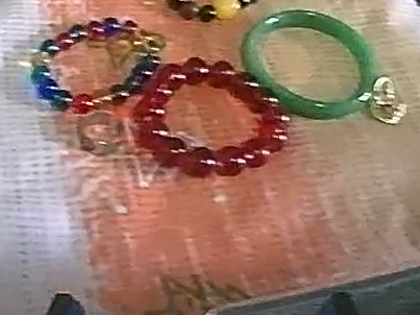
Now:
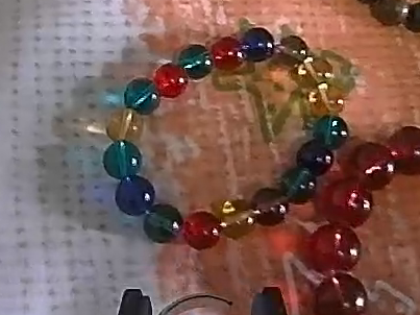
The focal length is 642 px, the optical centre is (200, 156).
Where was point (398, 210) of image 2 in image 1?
[190, 100]
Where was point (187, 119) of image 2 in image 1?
[72, 59]
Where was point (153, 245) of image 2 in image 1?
[55, 111]
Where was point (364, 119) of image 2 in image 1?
[171, 58]
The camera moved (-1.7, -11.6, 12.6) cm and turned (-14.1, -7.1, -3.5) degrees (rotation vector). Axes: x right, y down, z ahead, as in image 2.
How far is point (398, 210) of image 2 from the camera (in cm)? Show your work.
Match in image 1: (190, 100)
Lens distortion: too large to triangulate
Depth by eye ≈ 16.6 cm
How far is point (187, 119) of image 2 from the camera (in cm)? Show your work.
Match in image 1: (72, 59)
Lens distortion: small
Corrected for the turn = (72, 59) rotated by (14.1, 7.1, 3.5) degrees = (159, -115)
Shift in y = -115 − 119 = -234 px
Pixels from centre = -115 − 156 = -271 px
Depth = (focal length × move down − pixels from centre × move ahead) ÷ shift = (642 × (-11.6) − (-271) × 12.6) ÷ (-234) = (-7447.2 − (-3414.6)) ÷ (-234) = -4032.6 ÷ (-234) = 17.2 cm
